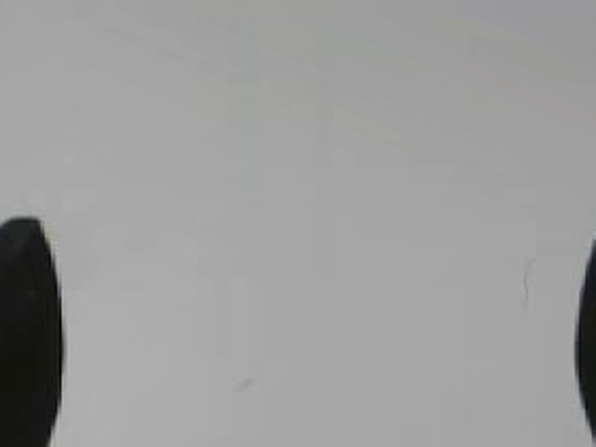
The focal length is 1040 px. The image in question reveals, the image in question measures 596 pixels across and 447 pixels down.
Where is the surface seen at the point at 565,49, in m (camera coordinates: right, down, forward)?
(0.102, -0.066, 0.389)

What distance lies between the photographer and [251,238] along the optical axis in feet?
1.16

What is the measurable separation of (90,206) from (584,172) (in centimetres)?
17.2

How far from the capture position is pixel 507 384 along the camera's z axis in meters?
0.33

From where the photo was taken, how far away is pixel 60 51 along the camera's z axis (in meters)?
0.39

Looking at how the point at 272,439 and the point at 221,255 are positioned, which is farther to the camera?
the point at 221,255

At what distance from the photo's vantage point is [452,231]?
1.158ft

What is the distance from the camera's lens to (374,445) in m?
0.32

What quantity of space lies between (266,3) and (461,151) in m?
0.10

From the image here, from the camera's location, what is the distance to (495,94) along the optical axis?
380mm

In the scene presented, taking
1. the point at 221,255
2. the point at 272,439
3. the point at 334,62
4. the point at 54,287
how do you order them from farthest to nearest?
the point at 334,62, the point at 221,255, the point at 272,439, the point at 54,287

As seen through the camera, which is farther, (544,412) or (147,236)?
(147,236)

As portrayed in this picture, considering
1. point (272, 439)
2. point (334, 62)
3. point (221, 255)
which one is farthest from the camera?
point (334, 62)

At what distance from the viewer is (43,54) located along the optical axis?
392mm

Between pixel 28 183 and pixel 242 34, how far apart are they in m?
0.10

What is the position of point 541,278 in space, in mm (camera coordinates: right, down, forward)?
(80, 18, 344)

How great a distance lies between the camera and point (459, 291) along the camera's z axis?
13.50 inches

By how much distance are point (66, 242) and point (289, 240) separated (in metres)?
0.07

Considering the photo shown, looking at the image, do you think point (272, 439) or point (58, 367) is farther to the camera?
point (272, 439)

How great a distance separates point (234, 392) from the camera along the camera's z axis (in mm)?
329

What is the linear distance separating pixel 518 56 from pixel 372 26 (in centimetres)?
5.7

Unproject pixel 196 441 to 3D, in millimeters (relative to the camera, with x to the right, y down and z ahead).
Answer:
(-30, 64, 322)

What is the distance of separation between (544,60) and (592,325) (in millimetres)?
283
